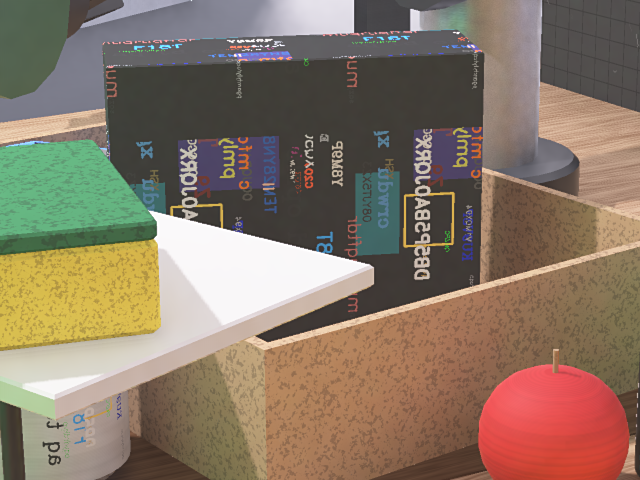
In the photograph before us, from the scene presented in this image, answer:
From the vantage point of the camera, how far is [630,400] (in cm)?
88.7

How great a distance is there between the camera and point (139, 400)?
0.844 m

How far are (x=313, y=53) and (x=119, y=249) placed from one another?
0.382 metres

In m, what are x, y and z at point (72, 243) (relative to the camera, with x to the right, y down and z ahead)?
(-0.074, 0.001, 0.538)

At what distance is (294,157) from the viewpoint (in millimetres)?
911

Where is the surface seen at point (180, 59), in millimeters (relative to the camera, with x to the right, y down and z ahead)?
(-69, -90, 898)

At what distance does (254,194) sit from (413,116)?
89 millimetres

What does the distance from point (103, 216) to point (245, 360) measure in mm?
223

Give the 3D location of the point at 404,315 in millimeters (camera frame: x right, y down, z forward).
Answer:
(37, 33, 792)

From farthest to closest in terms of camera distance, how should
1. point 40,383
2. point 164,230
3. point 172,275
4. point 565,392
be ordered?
point 565,392, point 164,230, point 172,275, point 40,383

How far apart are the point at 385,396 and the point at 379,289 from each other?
0.148 metres

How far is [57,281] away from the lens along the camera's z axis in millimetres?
540

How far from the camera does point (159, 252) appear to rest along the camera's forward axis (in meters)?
0.633

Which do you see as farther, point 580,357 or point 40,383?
point 580,357

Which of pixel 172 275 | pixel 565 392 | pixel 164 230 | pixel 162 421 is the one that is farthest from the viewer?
pixel 162 421

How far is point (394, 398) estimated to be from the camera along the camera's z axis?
80.1 cm

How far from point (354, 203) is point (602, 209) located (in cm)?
12.9

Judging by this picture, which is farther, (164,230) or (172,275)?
(164,230)

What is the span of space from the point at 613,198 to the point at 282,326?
366mm

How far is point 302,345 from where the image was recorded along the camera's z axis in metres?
0.761

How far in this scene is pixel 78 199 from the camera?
567 mm

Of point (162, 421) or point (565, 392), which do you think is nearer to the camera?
point (565, 392)

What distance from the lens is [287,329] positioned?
3.079 ft
